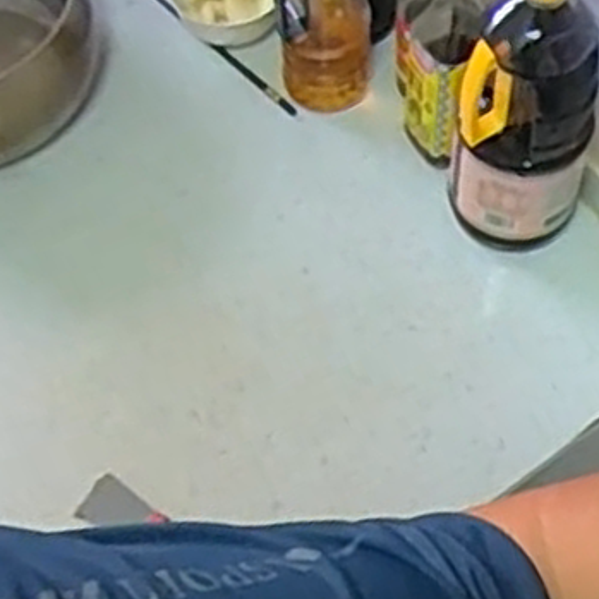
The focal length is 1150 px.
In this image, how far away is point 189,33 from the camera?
1129mm

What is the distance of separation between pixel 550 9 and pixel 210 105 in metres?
0.400

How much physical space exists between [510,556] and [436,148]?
73.4 centimetres

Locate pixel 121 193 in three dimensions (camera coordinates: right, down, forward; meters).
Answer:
(-0.157, -0.095, 1.044)

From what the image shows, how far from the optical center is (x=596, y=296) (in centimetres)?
94.4

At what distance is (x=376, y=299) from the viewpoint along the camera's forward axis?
3.162 ft

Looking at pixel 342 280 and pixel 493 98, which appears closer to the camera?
pixel 493 98

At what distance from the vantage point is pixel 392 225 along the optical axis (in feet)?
3.286

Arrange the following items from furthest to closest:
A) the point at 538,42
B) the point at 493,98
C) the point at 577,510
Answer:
the point at 493,98
the point at 538,42
the point at 577,510

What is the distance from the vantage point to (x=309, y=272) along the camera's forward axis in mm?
984

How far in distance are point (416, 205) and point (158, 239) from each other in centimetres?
22.6

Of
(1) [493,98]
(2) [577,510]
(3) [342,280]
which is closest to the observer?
(2) [577,510]

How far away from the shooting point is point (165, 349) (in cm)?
95.3

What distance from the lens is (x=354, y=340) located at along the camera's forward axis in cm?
94.7

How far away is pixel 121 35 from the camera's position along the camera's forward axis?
1156 millimetres

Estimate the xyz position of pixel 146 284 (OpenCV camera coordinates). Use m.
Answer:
(-0.127, -0.014, 0.991)

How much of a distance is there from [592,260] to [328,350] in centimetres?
24.1

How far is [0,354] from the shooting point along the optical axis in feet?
3.169

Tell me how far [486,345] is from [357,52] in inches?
11.60

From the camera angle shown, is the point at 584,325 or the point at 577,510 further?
the point at 584,325

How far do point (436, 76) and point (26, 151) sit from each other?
1.238ft

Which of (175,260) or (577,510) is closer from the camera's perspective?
(577,510)

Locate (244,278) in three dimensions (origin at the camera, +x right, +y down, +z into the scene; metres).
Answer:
(-0.045, -0.018, 0.979)
